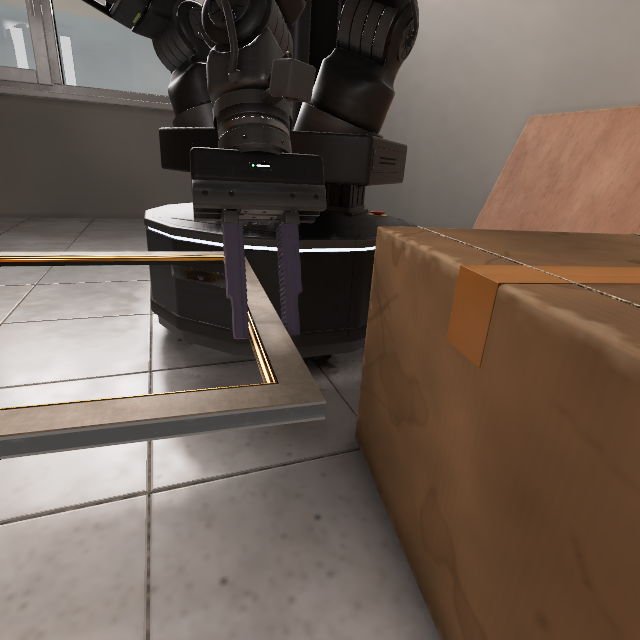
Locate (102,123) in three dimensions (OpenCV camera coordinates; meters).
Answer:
(-1.141, -1.031, 2.144)

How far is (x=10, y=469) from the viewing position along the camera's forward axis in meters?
0.489

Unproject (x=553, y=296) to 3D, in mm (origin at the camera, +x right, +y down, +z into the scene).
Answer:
(135, -14, 236)

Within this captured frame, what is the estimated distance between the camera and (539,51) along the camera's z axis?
1.044 meters

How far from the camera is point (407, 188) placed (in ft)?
5.370

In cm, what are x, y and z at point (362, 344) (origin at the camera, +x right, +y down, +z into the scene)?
(8.2, 4.7, 78.5)

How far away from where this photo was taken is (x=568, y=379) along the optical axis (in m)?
0.203

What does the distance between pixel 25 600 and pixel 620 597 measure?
436 mm

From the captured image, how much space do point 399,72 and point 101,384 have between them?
5.247 ft

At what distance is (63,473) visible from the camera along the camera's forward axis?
1.602 feet

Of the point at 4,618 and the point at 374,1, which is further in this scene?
the point at 374,1

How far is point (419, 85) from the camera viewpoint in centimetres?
151.5

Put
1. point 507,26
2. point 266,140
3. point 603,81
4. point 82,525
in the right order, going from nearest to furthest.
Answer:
point 266,140 → point 82,525 → point 603,81 → point 507,26

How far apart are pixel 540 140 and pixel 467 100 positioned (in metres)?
0.370

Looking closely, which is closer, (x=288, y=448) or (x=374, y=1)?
(x=288, y=448)

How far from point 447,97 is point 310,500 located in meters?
1.391

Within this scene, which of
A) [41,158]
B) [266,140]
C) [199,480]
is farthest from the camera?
[41,158]

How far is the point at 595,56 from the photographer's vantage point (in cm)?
91.5

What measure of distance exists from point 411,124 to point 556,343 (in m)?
1.586

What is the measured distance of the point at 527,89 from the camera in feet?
3.562

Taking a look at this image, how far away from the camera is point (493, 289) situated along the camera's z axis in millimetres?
261

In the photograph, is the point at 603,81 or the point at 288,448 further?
the point at 603,81

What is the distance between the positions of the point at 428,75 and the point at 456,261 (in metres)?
1.446
